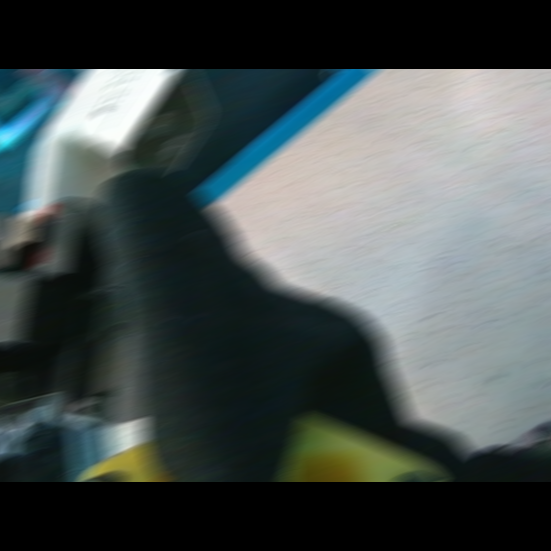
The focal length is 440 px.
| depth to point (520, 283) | 12.7 in. |
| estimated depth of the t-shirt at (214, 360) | 2.6 in. |
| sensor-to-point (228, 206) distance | 22.1 in. |
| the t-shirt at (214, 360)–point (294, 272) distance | 14.6 in. |
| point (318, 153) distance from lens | 21.1 in. |
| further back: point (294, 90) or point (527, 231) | Point (294, 90). |
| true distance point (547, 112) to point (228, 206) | 13.7 in. |
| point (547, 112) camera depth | 15.9 in. |
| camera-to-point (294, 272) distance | 17.2 in. |
